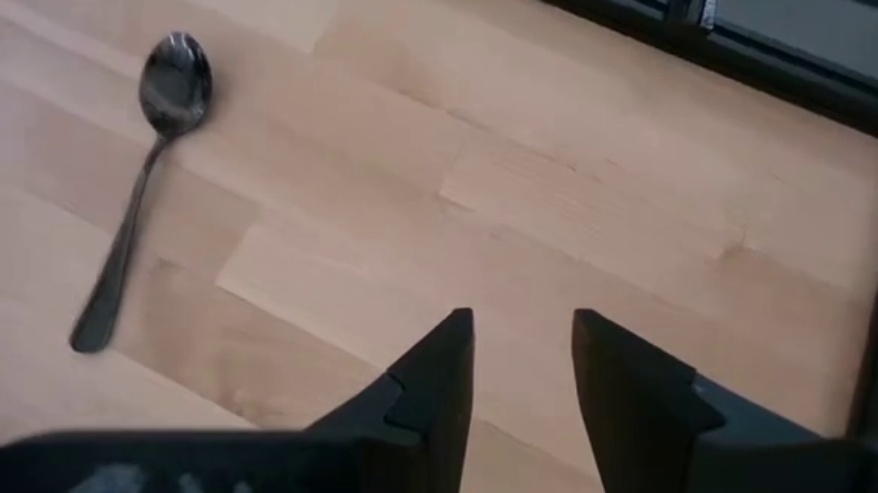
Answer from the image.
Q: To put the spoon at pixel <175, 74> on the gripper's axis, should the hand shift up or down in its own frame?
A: up
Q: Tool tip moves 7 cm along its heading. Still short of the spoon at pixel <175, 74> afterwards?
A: yes
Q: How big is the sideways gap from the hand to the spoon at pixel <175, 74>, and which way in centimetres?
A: left: 17.6
